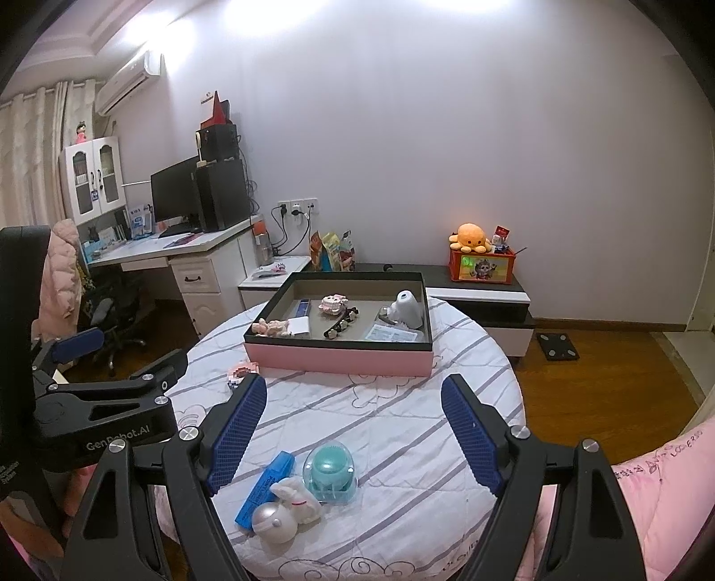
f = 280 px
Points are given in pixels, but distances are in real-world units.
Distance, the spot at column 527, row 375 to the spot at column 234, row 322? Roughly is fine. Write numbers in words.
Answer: one hundred thirty-eight centimetres
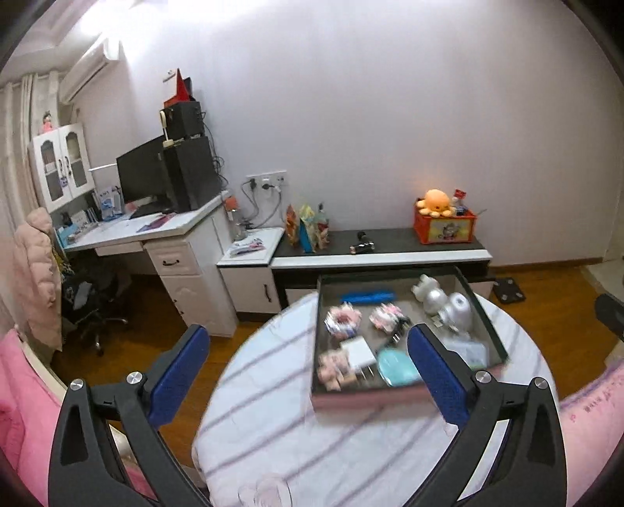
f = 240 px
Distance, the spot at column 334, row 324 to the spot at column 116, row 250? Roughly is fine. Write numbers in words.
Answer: one hundred thirty-six centimetres
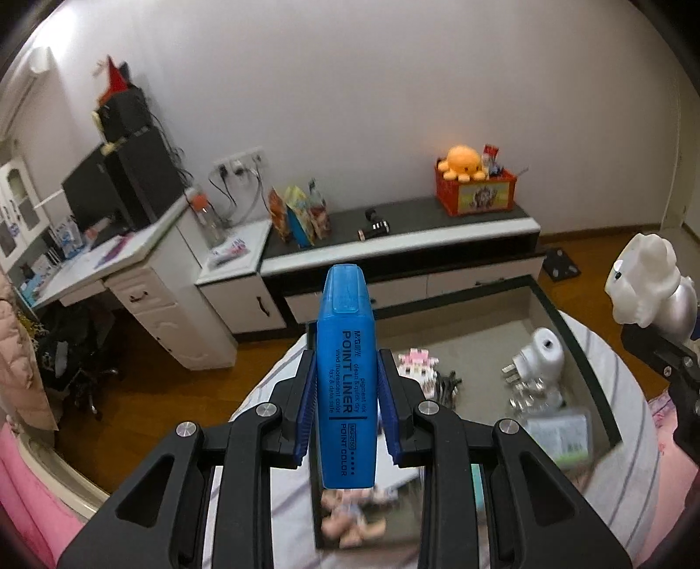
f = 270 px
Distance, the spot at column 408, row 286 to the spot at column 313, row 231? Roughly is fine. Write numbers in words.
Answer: forty-four centimetres
